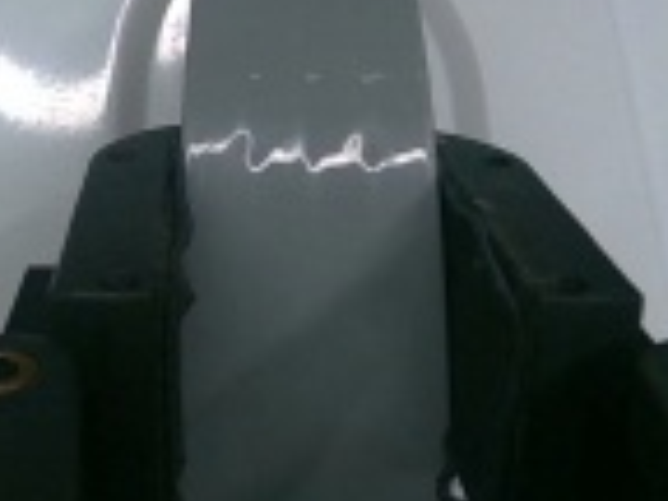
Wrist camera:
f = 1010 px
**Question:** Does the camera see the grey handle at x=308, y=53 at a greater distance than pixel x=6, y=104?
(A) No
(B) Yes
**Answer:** (A) No

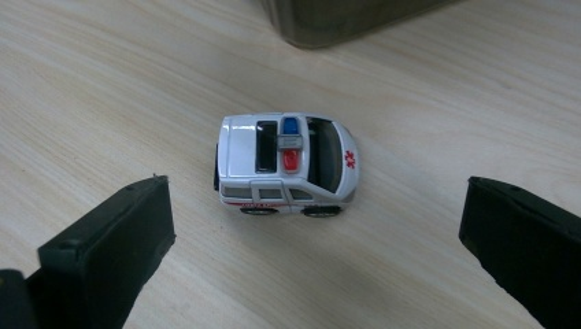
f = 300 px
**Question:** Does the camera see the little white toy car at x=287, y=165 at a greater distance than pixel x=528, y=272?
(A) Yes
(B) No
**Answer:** (A) Yes

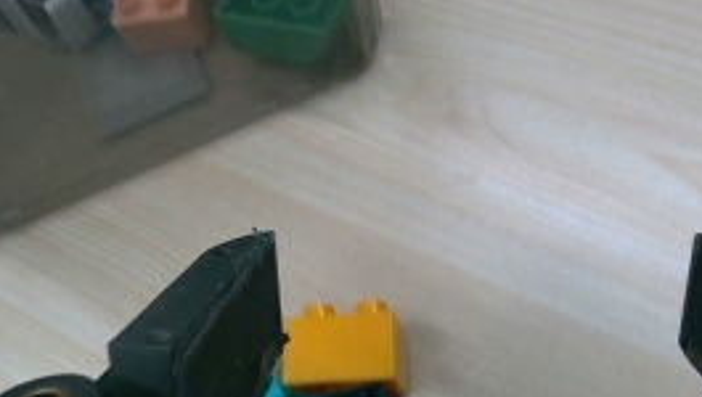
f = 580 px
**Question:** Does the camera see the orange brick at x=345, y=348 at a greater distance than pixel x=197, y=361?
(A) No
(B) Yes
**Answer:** (B) Yes

